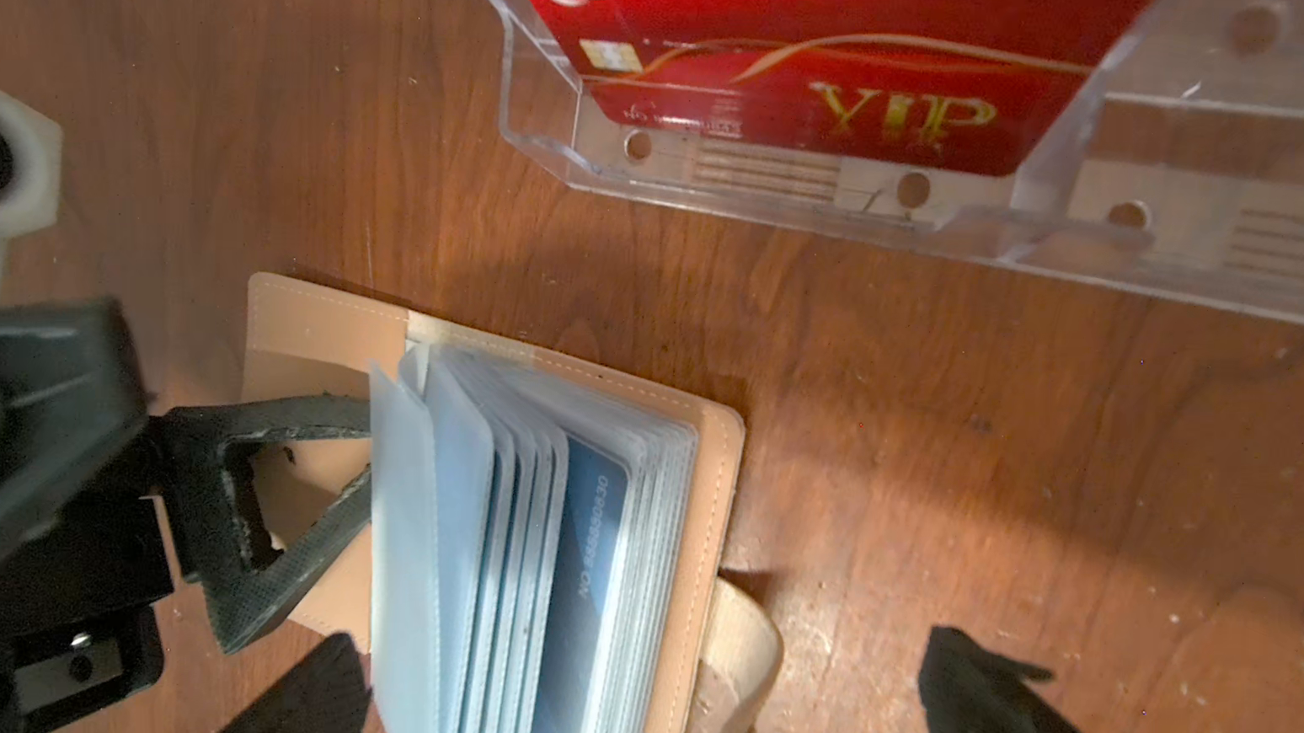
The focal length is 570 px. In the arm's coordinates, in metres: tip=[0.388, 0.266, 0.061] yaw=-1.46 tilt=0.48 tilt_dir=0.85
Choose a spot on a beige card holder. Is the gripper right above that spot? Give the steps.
Beige card holder: pixel (317, 332)
Where the gripper would land: (710, 552)
Gap right in the image ~ -0.129 m
Gap up in the image ~ 0.044 m
Image right, in the arm's axes = (cos(yaw), sin(yaw)) = (cos(-1.46), sin(-1.46)) = (0.111, -0.994)
Image up, in the arm's axes = (-sin(yaw), cos(yaw)) = (0.994, 0.111)
Move = gap right * image right + gap up * image up = -0.129 * (0.111, -0.994) + 0.044 * (0.994, 0.111) = (0.029, 0.133) m
Goal = tip + move = (0.388, 0.266) + (0.029, 0.133) = (0.417, 0.399) m
Distance to move = sqrt(0.029**2 + 0.133**2) = 0.136 m
Lined up (within 0.02 m)? 0.136 >= 0.02, so no
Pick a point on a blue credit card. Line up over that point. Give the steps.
Blue credit card: pixel (593, 493)
Where the gripper would land: (710, 552)
Gap right in the image ~ -0.021 m
Gap up in the image ~ 0.018 m
Image right, in the arm's axes = (cos(yaw), sin(yaw)) = (cos(-1.46), sin(-1.46)) = (0.111, -0.994)
Image up, in the arm's axes = (-sin(yaw), cos(yaw)) = (0.994, 0.111)
Move = gap right * image right + gap up * image up = -0.021 * (0.111, -0.994) + 0.018 * (0.994, 0.111) = (0.016, 0.023) m
Goal = tip + move = (0.388, 0.266) + (0.016, 0.023) = (0.404, 0.289) m
Distance to move = sqrt(0.016**2 + 0.023**2) = 0.028 m
Already lined up (within 0.02 m)? 0.028 >= 0.02, so no
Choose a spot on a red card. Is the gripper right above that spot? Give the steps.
Red card: pixel (896, 54)
Where the gripper would land: (710, 552)
Gap right in the image ~ 0.033 m
Gap up in the image ~ 0.091 m
Image right, in the arm's axes = (cos(yaw), sin(yaw)) = (cos(-1.46), sin(-1.46)) = (0.111, -0.994)
Image up, in the arm's axes = (-sin(yaw), cos(yaw)) = (0.994, 0.111)
Move = gap right * image right + gap up * image up = 0.033 * (0.111, -0.994) + 0.091 * (0.994, 0.111) = (0.094, -0.023) m
Goal = tip + move = (0.388, 0.266) + (0.094, -0.023) = (0.482, 0.243) m
Distance to move = sqrt(0.094**2 + (-0.023)**2) = 0.097 m
Lined up (within 0.02 m)? 0.097 >= 0.02, so no
